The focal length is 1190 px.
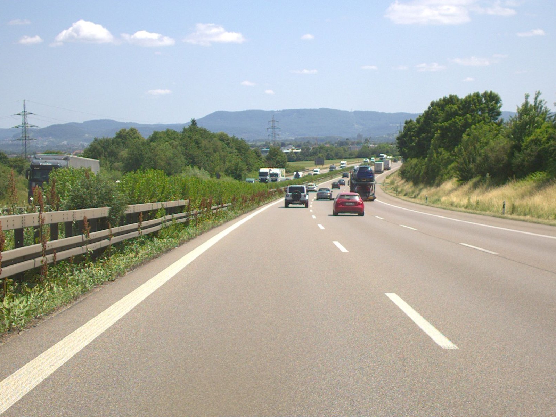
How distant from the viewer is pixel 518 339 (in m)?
12.5

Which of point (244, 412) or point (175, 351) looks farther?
point (175, 351)

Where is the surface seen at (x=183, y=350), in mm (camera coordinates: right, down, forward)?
(-897, 1346, 11335)

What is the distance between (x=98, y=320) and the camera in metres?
13.9

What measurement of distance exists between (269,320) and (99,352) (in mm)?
3375

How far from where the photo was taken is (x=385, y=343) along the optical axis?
39.5ft

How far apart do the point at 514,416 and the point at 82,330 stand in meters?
5.98

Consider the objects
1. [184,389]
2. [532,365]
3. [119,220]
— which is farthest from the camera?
[119,220]

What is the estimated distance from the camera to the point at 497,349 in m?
11.7

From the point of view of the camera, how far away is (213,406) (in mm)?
8533

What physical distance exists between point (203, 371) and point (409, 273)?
41.3ft

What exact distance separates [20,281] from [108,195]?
9905 millimetres

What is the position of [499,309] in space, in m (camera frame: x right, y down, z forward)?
(2.90, 1.31, 15.57)

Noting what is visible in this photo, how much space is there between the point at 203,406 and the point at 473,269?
15.7 m

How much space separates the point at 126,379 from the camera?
31.6ft

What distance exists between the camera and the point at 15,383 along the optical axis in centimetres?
935

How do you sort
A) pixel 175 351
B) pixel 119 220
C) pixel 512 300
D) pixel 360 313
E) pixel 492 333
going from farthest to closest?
pixel 119 220 → pixel 512 300 → pixel 360 313 → pixel 492 333 → pixel 175 351

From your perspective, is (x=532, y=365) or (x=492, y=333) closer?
(x=532, y=365)

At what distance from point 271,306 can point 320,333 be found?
114 inches

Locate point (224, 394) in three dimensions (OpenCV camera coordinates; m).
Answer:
(-0.40, 1.39, 8.94)

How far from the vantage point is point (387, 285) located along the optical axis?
19.2m

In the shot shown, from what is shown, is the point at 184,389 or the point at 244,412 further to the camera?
the point at 184,389

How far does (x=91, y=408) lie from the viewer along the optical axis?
8.40m
